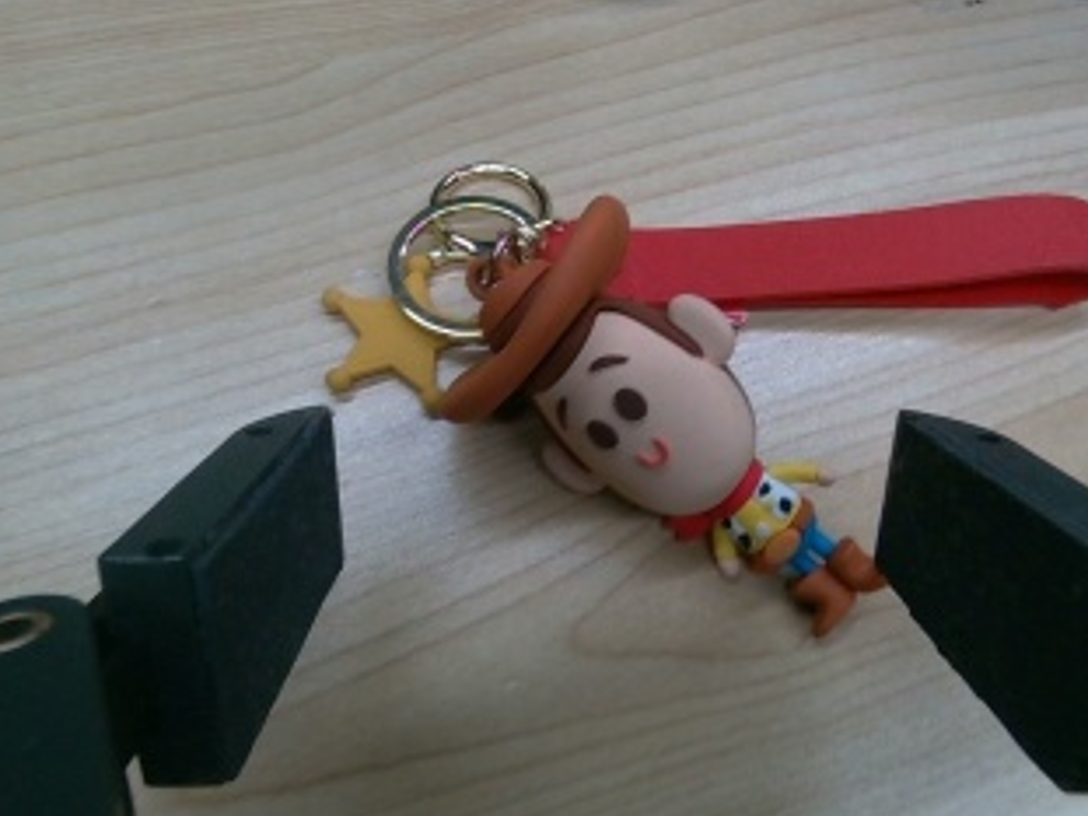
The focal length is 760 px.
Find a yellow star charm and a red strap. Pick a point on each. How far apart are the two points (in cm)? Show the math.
Yellow star charm: at (397, 348), depth: about 13.1 cm
Red strap: at (1005, 250), depth: about 13.5 cm
Gap in the image plane: about 11.0 cm
Depth gap = 13.5 - 13.1 = 0.4 cm
Distance = sqrt(gap in the image plane^2 + depth gap^2) = sqrt(11.0^2 + 0.4^2) = 11.0 cm
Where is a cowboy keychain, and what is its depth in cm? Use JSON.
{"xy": [603, 330], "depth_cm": 11.2}
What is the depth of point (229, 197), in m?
0.15
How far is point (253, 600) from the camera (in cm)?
7.2
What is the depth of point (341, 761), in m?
0.11
